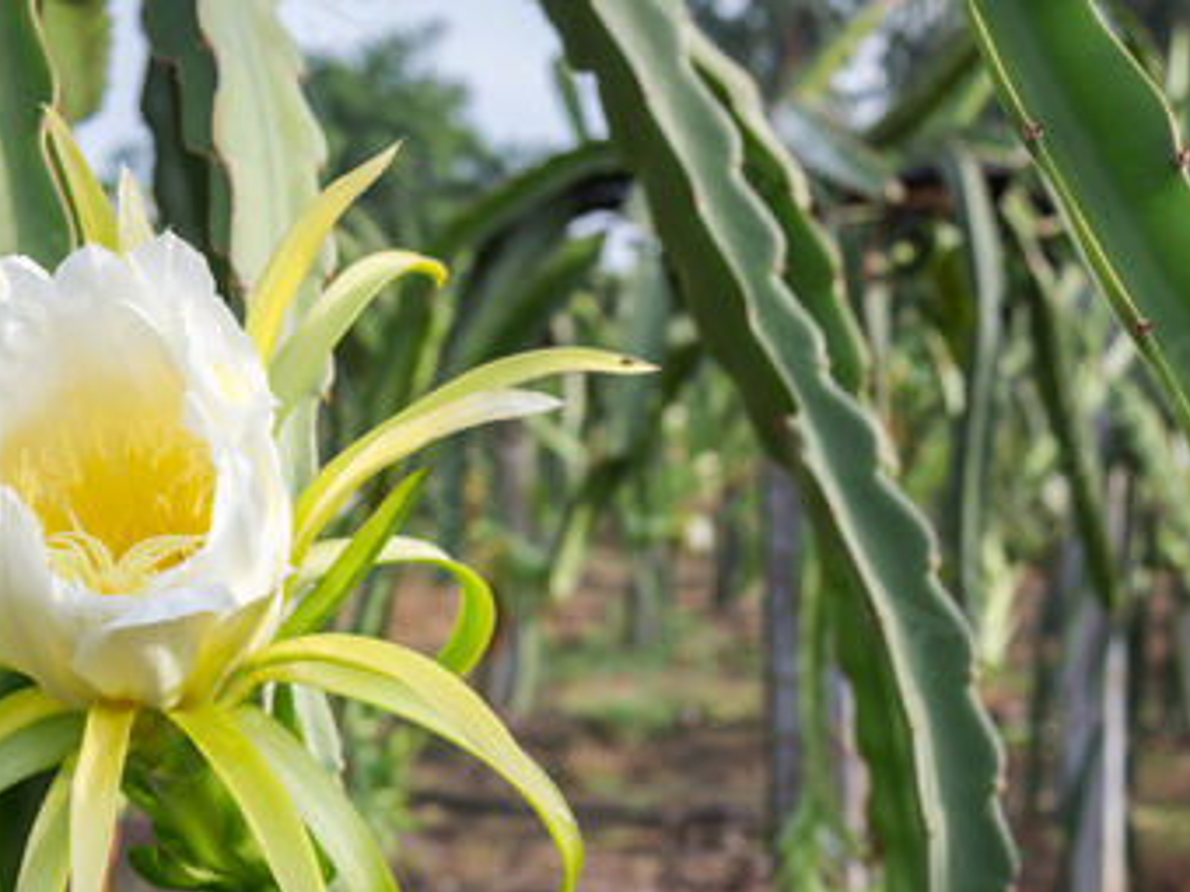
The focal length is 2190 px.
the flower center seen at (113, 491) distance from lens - 75.8 cm.
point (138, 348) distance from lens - 73.3 cm.
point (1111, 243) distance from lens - 88.2 cm.
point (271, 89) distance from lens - 101.3 cm.
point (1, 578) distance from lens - 68.2 cm.
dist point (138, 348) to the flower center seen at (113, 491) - 5.4 cm.
